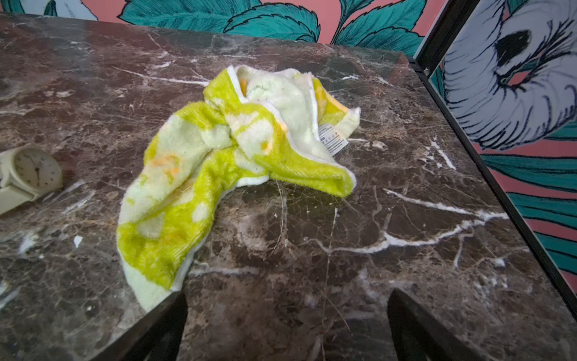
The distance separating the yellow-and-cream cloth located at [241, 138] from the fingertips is 11.2cm.
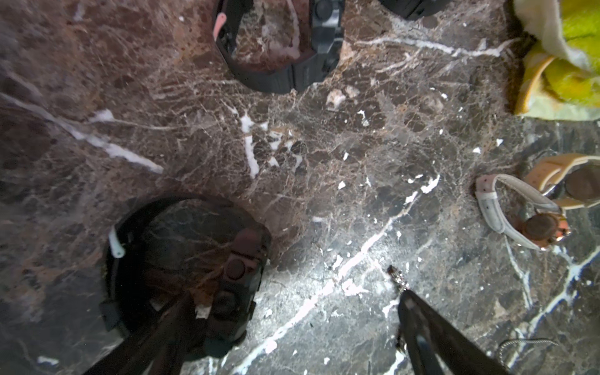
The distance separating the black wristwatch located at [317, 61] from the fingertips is 11.4cm.
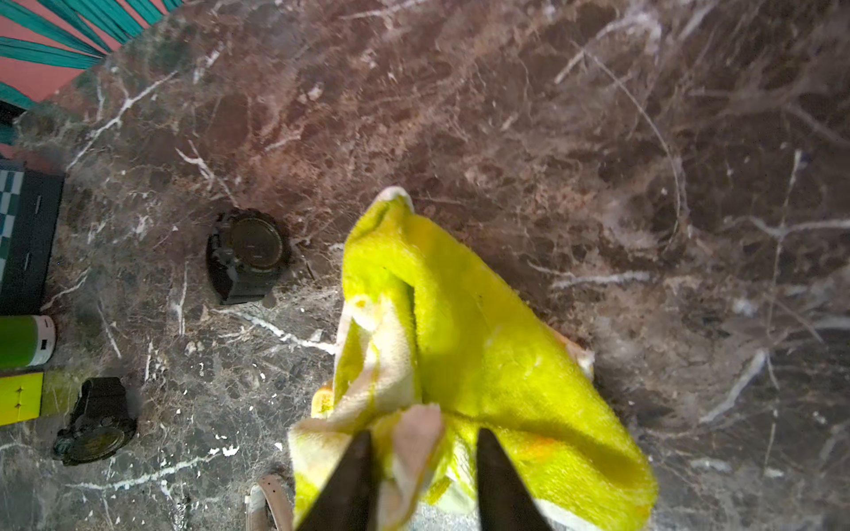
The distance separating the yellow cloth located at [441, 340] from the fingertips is 5.4cm.
